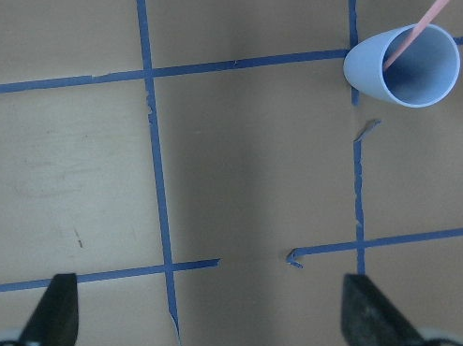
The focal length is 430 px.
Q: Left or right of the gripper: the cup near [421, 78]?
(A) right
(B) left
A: A
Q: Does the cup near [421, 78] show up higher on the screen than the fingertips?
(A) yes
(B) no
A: A
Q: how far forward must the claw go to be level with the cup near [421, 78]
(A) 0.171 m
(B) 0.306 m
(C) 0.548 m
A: B
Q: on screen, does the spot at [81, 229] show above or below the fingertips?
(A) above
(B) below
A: A
